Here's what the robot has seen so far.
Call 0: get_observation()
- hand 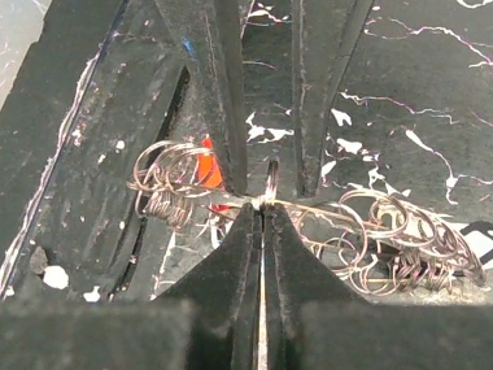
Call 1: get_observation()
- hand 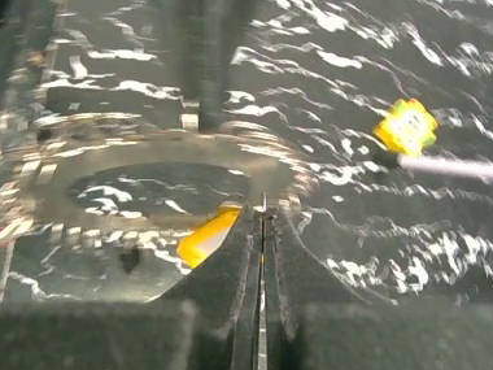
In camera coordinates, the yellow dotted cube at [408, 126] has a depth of 559mm.
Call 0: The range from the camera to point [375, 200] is 286mm.
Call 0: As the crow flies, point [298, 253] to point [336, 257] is 179mm.
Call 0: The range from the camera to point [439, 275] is 261mm.
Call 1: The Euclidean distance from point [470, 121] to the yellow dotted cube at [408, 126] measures 122mm.
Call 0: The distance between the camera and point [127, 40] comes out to 352mm.
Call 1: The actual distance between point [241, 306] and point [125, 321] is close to 47mm.
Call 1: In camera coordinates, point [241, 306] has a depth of 79mm.
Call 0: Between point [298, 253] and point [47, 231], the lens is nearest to point [298, 253].
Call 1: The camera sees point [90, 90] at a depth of 461mm.
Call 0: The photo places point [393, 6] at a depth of 312mm.
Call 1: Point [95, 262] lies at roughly 419mm from the camera.
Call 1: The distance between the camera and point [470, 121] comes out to 625mm.
